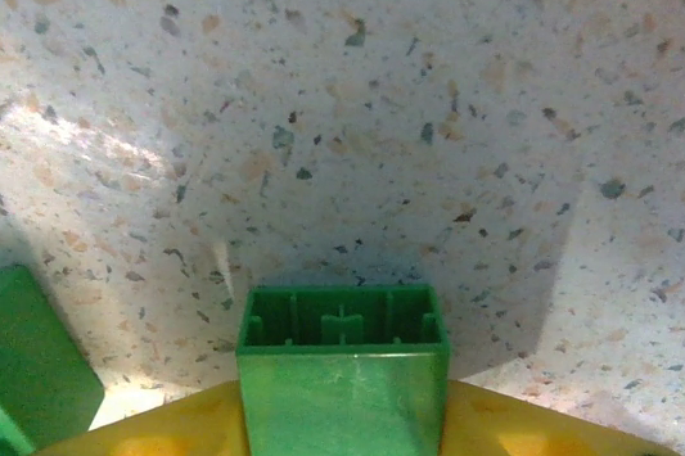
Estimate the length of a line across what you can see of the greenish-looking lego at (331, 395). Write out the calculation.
Real span ≈ 3.1 cm
Opposite edges: (244, 397), (445, 394)
Apparent span = √((445 - 244)² + (397 - 394)²) = 201 px
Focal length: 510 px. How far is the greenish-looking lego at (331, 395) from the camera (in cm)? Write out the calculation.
Distance from the camera = focal length · real span / apparent span = 510 · 3.1 / 201 = 7.9 cm
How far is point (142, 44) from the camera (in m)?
0.07
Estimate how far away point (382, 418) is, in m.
0.08
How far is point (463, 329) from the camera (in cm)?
9.0
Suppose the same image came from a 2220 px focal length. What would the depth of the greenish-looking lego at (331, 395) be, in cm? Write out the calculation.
Distance from the camera = focal length · real span / apparent span = 2220 · 3.1 / 201 = 34.2 cm
